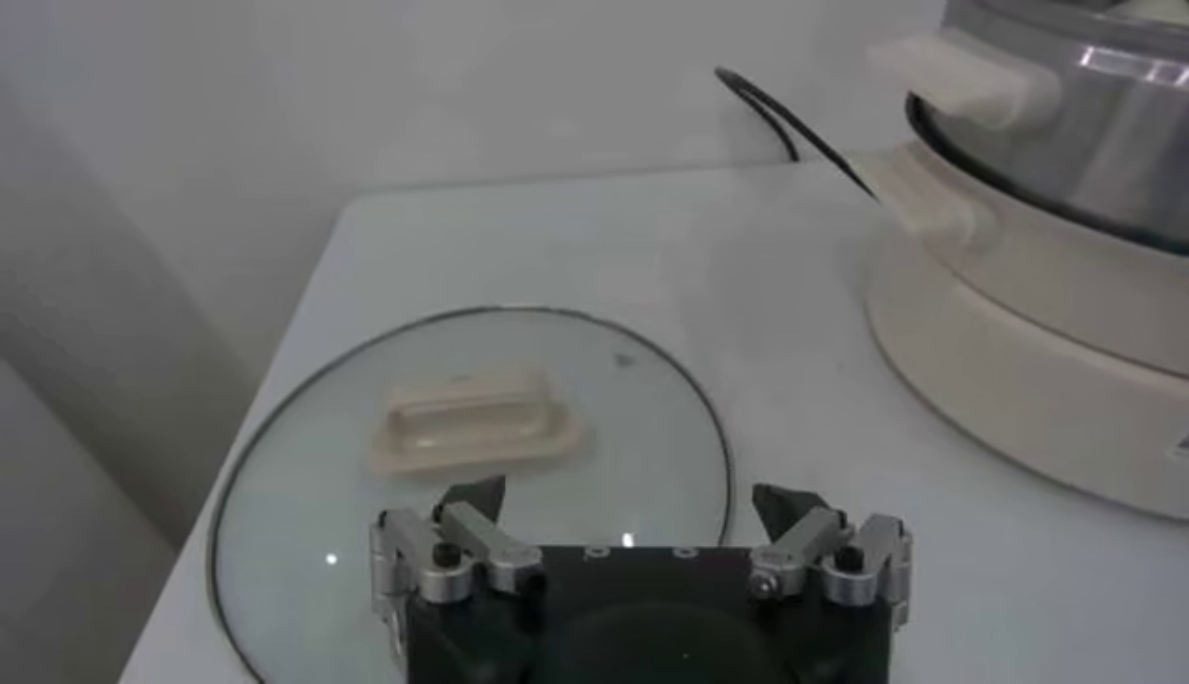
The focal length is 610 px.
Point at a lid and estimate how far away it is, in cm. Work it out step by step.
Pixel: (634, 487)
Edge pixels: (211, 585), (692, 378)
Size in the image = sqrt((692 - 211)**2 + (585 - 378)**2) = 524 px
Actual size ~ 28.2 cm
Depth = focal length * actual size / size in the image = 610 * 28.2 / 524 = 32.8 cm
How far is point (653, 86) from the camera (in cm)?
56.5
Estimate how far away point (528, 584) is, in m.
0.146
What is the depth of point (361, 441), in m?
0.356
